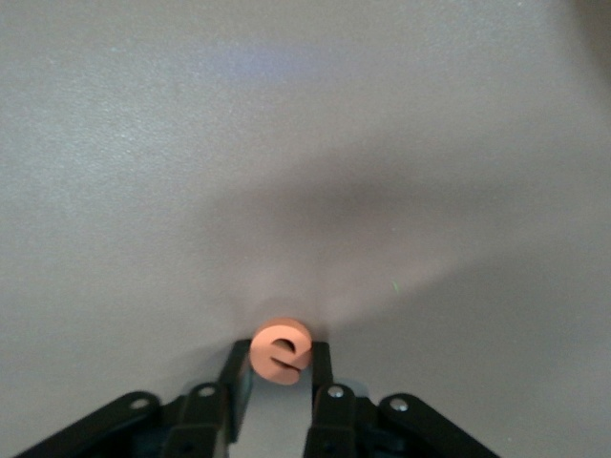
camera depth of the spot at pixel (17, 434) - 16.0 cm
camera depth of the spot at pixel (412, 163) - 14.6 cm
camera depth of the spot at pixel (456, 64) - 14.0 cm
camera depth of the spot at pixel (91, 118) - 13.9 cm
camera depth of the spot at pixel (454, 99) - 14.2 cm
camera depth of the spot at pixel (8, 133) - 13.9 cm
